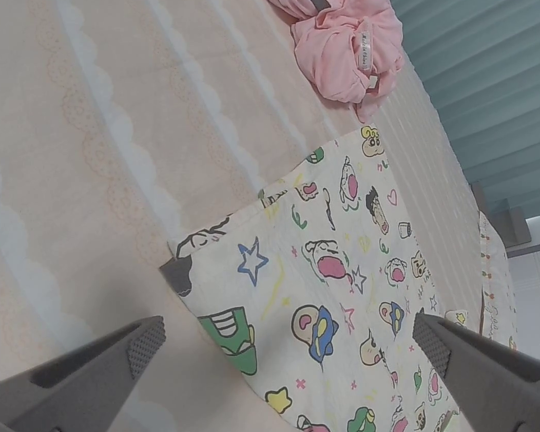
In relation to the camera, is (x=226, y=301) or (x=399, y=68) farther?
(x=399, y=68)

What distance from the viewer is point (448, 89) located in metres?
1.16

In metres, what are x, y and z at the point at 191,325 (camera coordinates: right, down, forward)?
(-0.044, 0.061, 0.141)

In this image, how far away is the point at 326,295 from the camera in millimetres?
207

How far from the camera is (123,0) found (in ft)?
0.50

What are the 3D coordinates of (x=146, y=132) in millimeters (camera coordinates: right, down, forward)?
(-77, -50, 151)

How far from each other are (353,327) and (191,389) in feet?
0.50

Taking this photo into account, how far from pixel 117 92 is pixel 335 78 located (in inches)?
9.54

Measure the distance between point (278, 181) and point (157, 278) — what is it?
0.12m

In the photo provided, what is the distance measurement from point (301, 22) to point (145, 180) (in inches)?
11.65

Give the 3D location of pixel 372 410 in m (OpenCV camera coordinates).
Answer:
(0.096, 0.192, 0.217)

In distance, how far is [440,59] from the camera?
108.5cm

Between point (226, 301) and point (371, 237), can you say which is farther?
point (371, 237)

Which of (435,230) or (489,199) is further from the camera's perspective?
(489,199)

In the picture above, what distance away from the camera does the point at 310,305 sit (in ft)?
0.63

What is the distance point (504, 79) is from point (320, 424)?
1647mm

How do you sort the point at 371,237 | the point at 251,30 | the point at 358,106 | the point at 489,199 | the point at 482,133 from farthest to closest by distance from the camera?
the point at 489,199, the point at 482,133, the point at 358,106, the point at 371,237, the point at 251,30

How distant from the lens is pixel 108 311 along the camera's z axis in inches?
4.61

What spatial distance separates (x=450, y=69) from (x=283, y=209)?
58.99 inches

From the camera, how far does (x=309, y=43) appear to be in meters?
0.28

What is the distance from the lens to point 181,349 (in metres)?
0.14

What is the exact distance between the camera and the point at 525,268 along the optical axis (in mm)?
1017

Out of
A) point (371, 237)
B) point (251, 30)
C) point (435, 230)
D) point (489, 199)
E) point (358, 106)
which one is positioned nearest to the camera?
point (251, 30)
